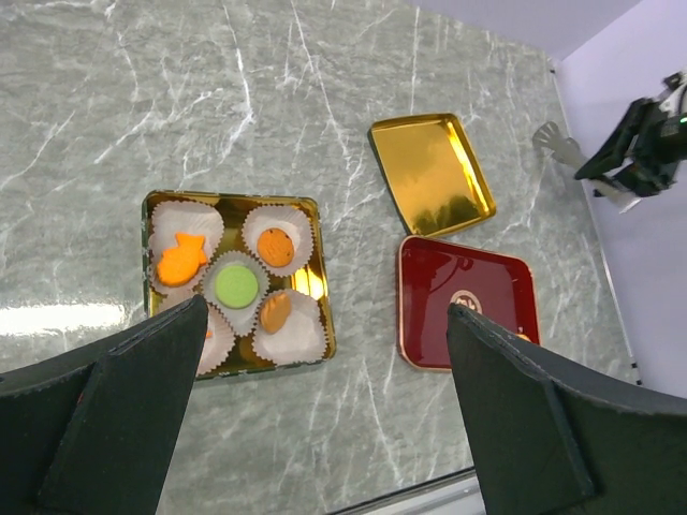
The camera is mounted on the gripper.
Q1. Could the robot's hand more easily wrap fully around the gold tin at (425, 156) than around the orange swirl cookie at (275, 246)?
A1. no

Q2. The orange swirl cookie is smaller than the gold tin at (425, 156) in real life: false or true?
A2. true

